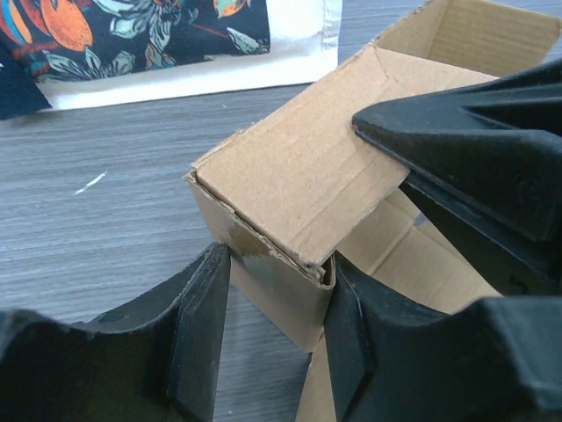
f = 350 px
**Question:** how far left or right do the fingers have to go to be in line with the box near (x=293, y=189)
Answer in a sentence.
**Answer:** To line the gripper up with the box near (x=293, y=189), it needs to move 0.3 inches right.

